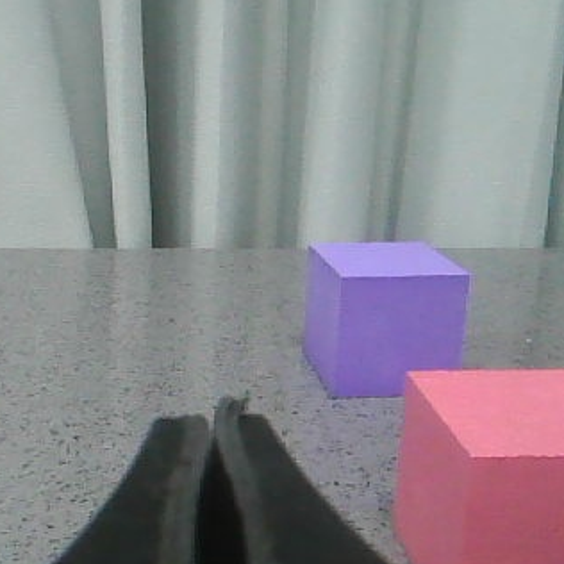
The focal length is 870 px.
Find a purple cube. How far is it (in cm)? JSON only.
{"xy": [386, 309], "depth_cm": 39.5}
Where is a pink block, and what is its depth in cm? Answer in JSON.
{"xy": [536, 489], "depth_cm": 23.7}
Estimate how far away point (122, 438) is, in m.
0.361
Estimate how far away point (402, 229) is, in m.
0.700
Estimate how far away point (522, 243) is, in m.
0.676
